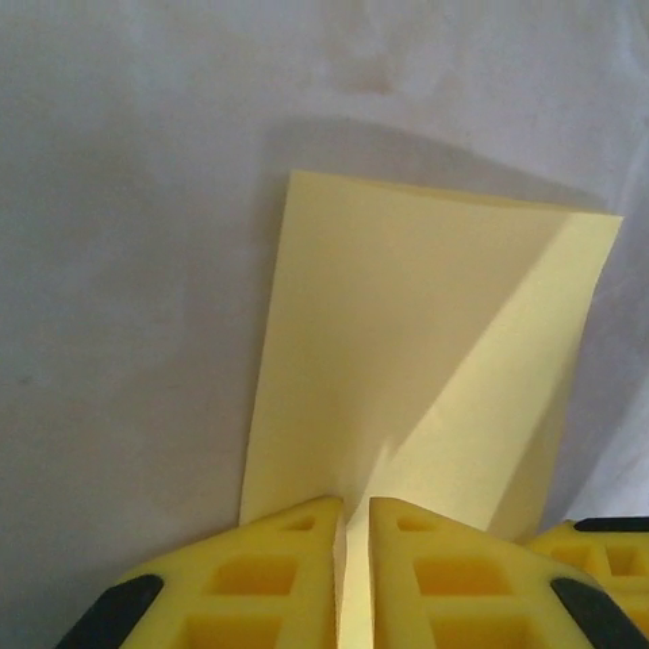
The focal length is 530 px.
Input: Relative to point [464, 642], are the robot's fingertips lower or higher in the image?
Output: Higher
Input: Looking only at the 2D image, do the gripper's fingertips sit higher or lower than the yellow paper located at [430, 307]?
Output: Lower
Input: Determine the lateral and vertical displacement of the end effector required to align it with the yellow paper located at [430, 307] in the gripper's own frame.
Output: Right 0.5 in; up 1.4 in
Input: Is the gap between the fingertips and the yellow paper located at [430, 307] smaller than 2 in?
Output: Yes
